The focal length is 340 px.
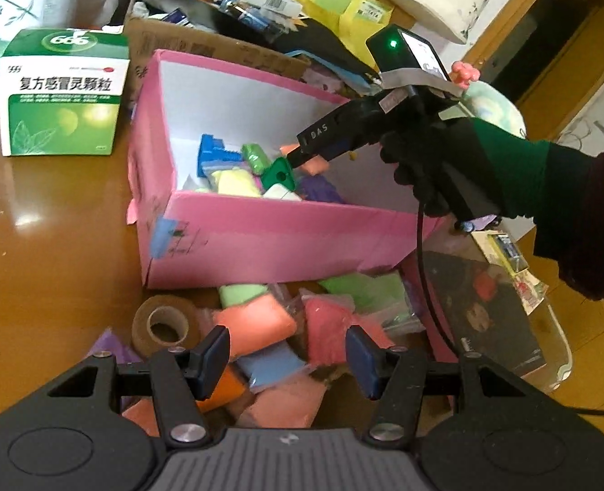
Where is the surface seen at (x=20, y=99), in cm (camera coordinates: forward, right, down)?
(20.0, -24.7, -13.2)

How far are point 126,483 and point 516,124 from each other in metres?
0.799

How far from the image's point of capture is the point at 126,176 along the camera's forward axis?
303 mm

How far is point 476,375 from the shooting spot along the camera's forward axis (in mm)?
78

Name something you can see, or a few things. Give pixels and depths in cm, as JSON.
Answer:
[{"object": "brown tape roll", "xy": [161, 323], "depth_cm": 22.1}, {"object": "pink box", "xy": [273, 235], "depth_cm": 24.5}, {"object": "green-white medicine box", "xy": [62, 95], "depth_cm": 22.3}]

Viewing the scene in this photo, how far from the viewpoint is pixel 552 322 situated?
659mm

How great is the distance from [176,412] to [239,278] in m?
0.220

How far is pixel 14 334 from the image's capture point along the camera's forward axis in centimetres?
16.7

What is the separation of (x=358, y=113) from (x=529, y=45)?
106.58 inches

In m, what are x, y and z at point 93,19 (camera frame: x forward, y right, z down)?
(0.329, -0.290, -0.324)

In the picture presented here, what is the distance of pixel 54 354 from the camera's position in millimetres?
179

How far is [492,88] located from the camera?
59.4cm

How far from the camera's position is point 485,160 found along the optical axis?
0.751ft

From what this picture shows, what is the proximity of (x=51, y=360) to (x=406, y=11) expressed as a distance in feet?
3.051

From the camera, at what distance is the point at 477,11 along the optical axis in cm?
61.6

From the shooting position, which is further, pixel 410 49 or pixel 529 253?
pixel 529 253

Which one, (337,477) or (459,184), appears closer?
(337,477)

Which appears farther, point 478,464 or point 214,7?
point 214,7
